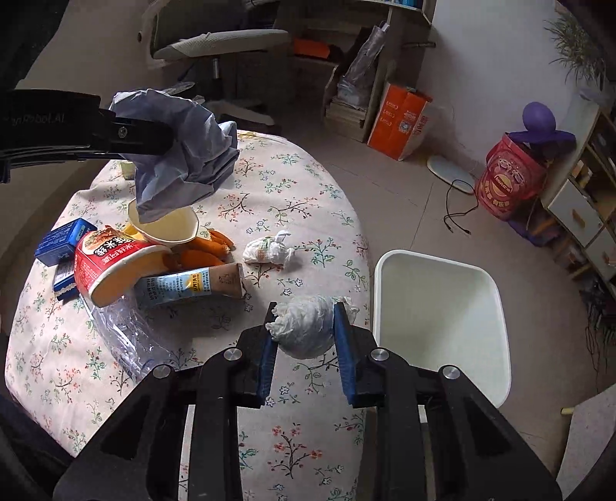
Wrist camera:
Prompt: Depth reading at the tissue wad at (306, 326)?
[A] 8.2 inches
[B] 4.1 inches
Response: B

Prompt: The table at (300, 185) — depth?
[A] 14.7 inches
[B] 9.1 inches
Response: A

Prompt: How much larger is the depth of pixel (459, 122) than that of pixel (149, 175)?
[A] 66.6 inches
[B] 30.3 inches
Response: B

Prompt: Distance of the table at (300, 185) relative to pixel (459, 122)?
[A] 12.3 inches
[B] 22.8 inches
[C] 42.4 inches
Response: C

Prompt: For this image, determine the depth of pixel (278, 92).
[A] 10.7 inches
[B] 22.0 inches
[C] 45.5 inches
Response: C

Prompt: From the camera's point of view, is pixel (304, 128) or pixel (258, 269) farther away?
[A] pixel (304, 128)
[B] pixel (258, 269)
Response: A

Prompt: Length of the straight line joining the tissue wad at (306, 326) and pixel (149, 175)?
[A] 9.4 inches
[B] 4.7 inches
[C] 2.4 inches
[D] 18.7 inches
Response: B

Prompt: Find the depth of pixel (252, 386).
[A] 5.0 inches
[B] 2.6 inches
Response: B

